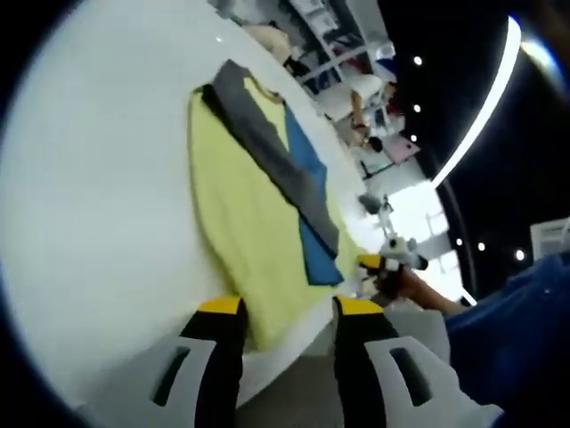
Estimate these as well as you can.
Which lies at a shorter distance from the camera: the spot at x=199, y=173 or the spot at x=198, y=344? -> the spot at x=198, y=344
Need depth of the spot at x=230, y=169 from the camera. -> around 6.9 inches
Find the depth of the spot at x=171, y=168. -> around 4.7 inches
